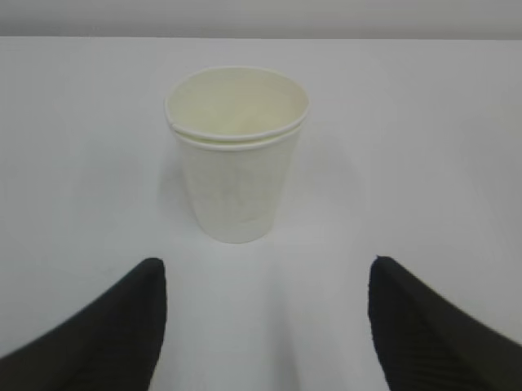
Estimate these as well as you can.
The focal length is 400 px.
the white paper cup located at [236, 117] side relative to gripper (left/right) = left
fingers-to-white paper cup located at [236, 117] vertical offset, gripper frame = 22 mm up
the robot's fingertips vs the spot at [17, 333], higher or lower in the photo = higher
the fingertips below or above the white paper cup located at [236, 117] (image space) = below
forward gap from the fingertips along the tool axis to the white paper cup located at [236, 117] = 141 mm
